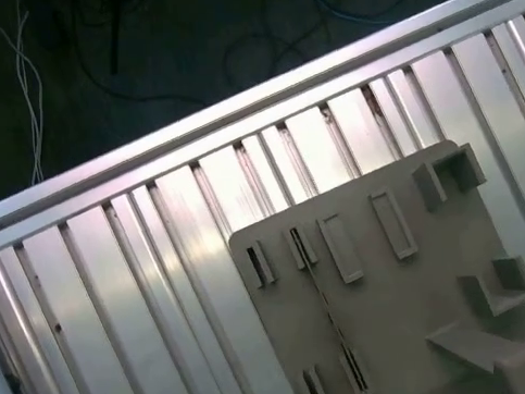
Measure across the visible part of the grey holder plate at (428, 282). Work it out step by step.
Physical span: about 20.2 cm
Edges: (282, 365), (522, 260)
Span in the image = sqrt((522 - 282)^2 + (365 - 260)^2) = 262 px
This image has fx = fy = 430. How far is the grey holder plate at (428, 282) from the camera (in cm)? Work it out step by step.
Depth = focal length * physical span / span in the image = 430 * 20.2 / 262 = 33.2 cm
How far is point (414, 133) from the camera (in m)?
0.367
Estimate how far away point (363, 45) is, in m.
0.366
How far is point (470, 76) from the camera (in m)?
0.369
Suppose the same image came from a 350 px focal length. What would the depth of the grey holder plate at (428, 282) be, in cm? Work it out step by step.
Depth = focal length * physical span / span in the image = 350 * 20.2 / 262 = 27.0 cm
